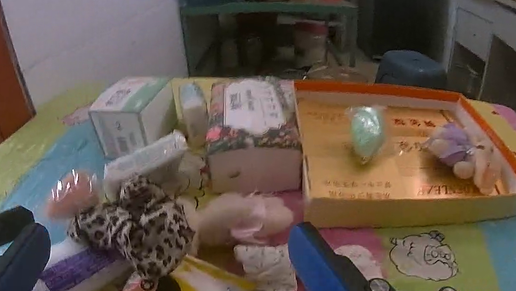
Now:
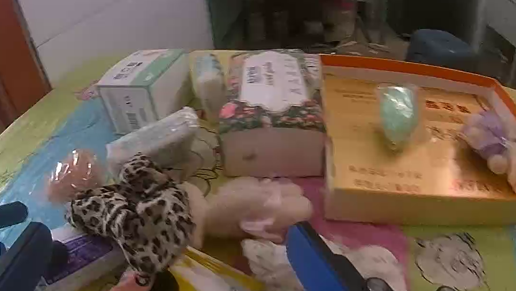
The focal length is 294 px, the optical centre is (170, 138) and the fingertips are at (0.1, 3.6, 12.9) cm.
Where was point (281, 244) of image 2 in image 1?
[272, 246]
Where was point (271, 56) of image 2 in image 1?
[250, 84]
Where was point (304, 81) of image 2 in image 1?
[281, 105]
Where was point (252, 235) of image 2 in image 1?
[242, 242]
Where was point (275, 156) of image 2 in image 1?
[257, 173]
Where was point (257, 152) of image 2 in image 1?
[241, 170]
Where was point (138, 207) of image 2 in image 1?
[141, 219]
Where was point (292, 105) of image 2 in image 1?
[271, 128]
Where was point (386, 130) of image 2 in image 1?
[356, 147]
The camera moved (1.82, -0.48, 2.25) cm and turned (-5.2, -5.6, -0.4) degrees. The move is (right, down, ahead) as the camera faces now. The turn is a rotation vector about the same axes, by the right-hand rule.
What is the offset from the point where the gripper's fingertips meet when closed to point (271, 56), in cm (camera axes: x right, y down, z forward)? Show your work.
Same point in image 1: (250, 84)
Lens distortion: too large to triangulate
Estimated depth: about 28.5 cm
Right of the camera: about 10.6 cm
Down from the camera: about -8.5 cm
Offset = (right, down, depth) - fingertips = (10.6, -8.5, 28.5) - (0.1, 3.6, 12.9) = (10.5, -12.1, 15.6) cm
Would the fingertips close on that exact spot? no
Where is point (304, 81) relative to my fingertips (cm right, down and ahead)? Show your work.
Same point in image 1: (281, 105)
Lens distortion: too large to triangulate
Estimated depth: about 23.7 cm
Right of the camera: about 11.9 cm
Down from the camera: about -5.0 cm
Offset = (right, down, depth) - fingertips = (11.9, -5.0, 23.7) - (0.1, 3.6, 12.9) = (11.8, -8.6, 10.8) cm
Would the fingertips close on that exact spot? no
